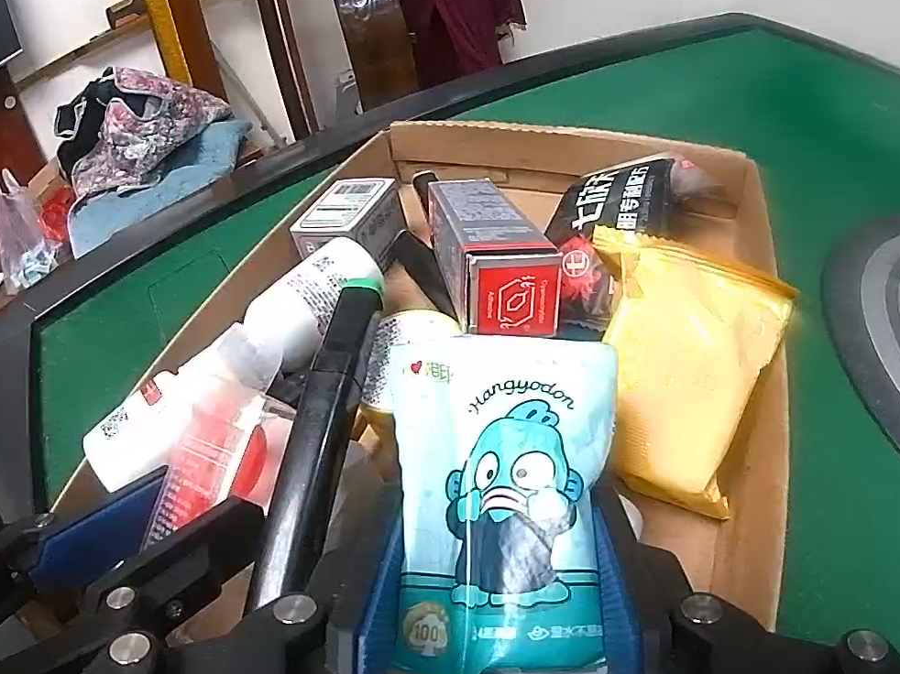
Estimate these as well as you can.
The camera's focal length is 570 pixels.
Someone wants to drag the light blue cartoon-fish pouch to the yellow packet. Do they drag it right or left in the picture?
right
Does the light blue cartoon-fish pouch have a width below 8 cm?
yep
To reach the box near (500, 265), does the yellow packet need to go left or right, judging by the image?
left
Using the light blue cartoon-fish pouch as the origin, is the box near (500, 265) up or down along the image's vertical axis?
up
